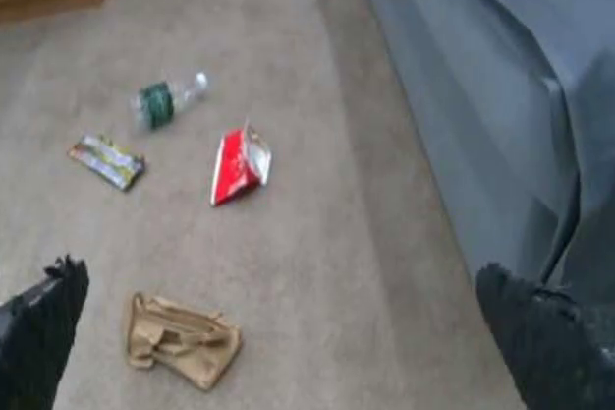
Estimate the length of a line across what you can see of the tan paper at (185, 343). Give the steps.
Physical span ≈ 15.1 cm
Endpoints: (126, 328), (234, 357)
Span in pixels = √((234 - 126)² + (357 - 328)²) = 112 px
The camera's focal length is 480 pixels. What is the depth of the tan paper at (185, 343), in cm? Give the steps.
Distance from the camera = focal length × physical span / span in pixels = 480 × 15.1 / 112 = 64.7 cm
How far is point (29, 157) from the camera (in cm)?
102.7
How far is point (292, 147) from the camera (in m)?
0.914
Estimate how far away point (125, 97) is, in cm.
112.3
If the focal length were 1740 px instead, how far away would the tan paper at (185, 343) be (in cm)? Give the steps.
Distance from the camera = focal length × physical span / span in pixels = 1740 × 15.1 / 112 = 234.6 cm
